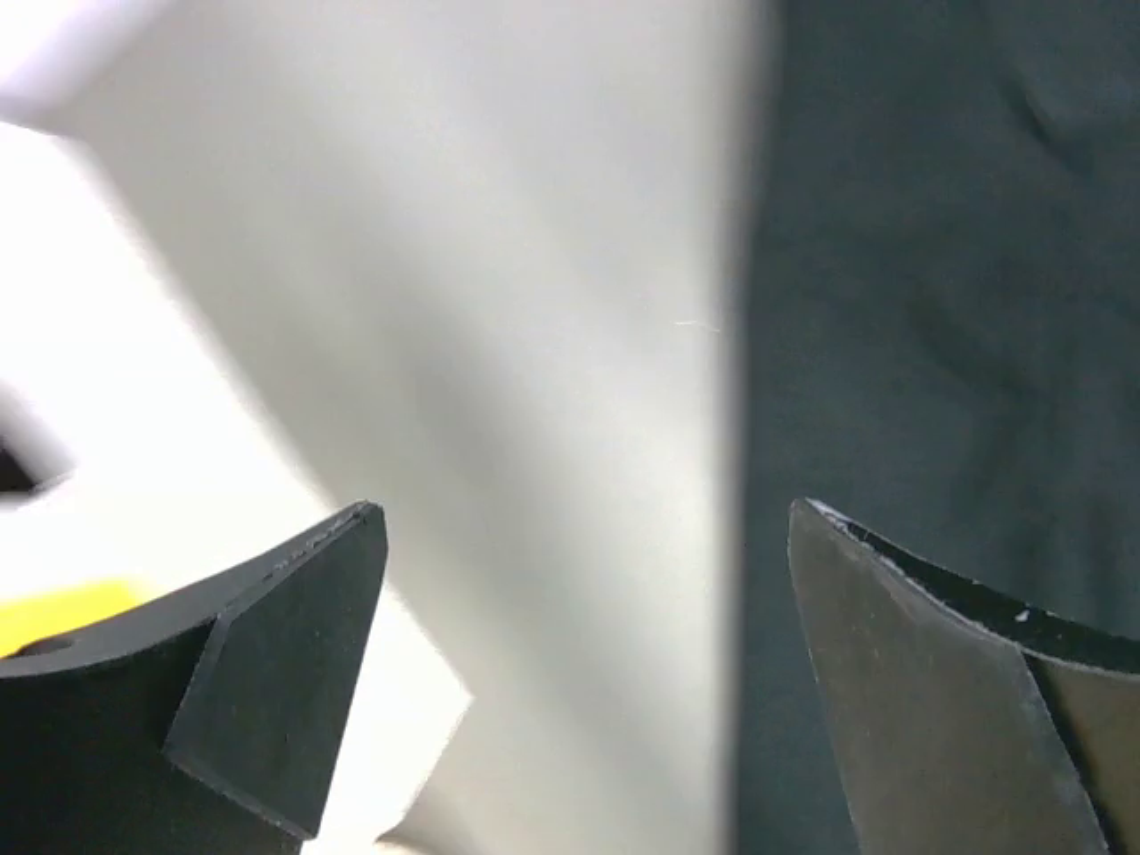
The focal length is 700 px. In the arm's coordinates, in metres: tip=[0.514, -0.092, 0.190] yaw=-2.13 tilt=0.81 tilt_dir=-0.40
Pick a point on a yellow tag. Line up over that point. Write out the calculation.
Yellow tag: pixel (32, 618)
Spot straight below the gripper: (646, 444)
Gap right in the picture ~ -0.173 m
Gap up in the picture ~ -0.042 m
Picture right, in the arm's axes = (cos(yaw), sin(yaw)) = (cos(-2.13), sin(-2.13)) = (-0.531, -0.848)
Picture up, in the arm's axes = (-sin(yaw), cos(yaw)) = (0.848, -0.531)
Move = gap right * picture right + gap up * picture up = -0.173 * (-0.531, -0.848) + (-0.042) * (0.848, -0.531) = (0.056, 0.169) m
Goal = tip + move = (0.514, -0.092) + (0.056, 0.169) = (0.570, 0.077) m
Distance to move = sqrt(0.056**2 + 0.169**2) = 0.178 m
Lined up before the move (within 0.02 m)? 0.178 >= 0.02, so no
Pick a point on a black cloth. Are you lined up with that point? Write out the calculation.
Black cloth: pixel (944, 280)
Spot straight below the gripper: (646, 444)
Gap right in the picture ~ 0.119 m
Gap up in the picture ~ 0.068 m
Picture right, in the arm's axes = (cos(yaw), sin(yaw)) = (cos(-2.13), sin(-2.13)) = (-0.531, -0.848)
Picture up, in the arm's axes = (-sin(yaw), cos(yaw)) = (0.848, -0.531)
Move = gap right * picture right + gap up * picture up = 0.119 * (-0.531, -0.848) + 0.068 * (0.848, -0.531) = (-0.006, -0.137) m
Goal = tip + move = (0.514, -0.092) + (-0.006, -0.137) = (0.508, -0.229) m
Distance to move = sqrt((-0.006)**2 + (-0.137)**2) = 0.137 m
Lined up (within 0.02 m)? 0.137 >= 0.02, so no
